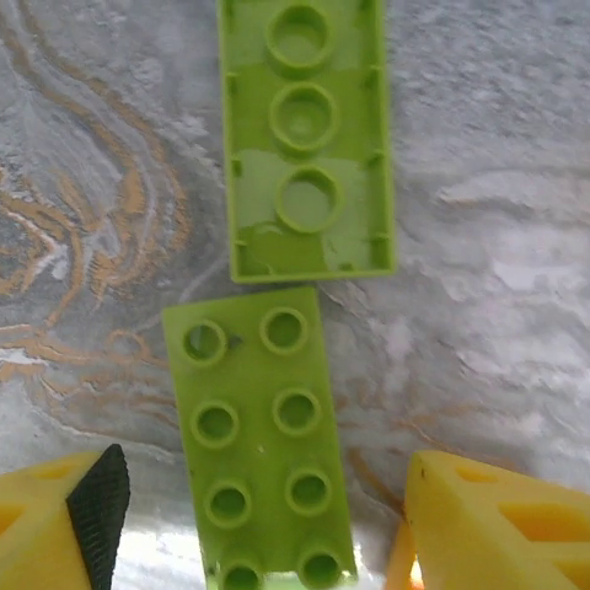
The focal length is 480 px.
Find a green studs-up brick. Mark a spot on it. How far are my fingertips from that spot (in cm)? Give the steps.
Where the fingertips would meet: pixel (262, 477), depth ≈ 9.3 cm
Green studs-up brick: pixel (247, 355), depth ≈ 9.7 cm
Forward = object depth - fingertip depth = 9.7 - 9.3 = 0.4 cm
Right of the fingertips ≈ -0.3 cm
Down from the fingertips ≈ -2.3 cm
Straight-line distance = √(forward² + right² + down²) = √(0.4² + (-0.3)² + (-2.3)²) = 2.4 cm
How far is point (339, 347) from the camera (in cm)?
10.7
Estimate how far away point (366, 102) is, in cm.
9.4
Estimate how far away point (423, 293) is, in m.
0.107
